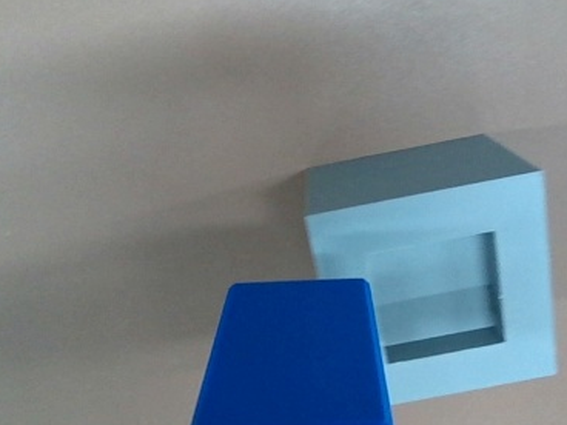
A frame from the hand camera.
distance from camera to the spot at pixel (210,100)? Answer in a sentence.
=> The camera's distance to the spot at pixel (210,100) comes out to 11.4 inches.
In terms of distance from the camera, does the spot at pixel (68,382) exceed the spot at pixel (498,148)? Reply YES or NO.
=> YES
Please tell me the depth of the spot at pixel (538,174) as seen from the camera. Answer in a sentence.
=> The z-distance from the camera to the spot at pixel (538,174) is 8.4 inches.
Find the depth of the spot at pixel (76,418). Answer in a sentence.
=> The z-distance from the camera to the spot at pixel (76,418) is 13.7 inches.
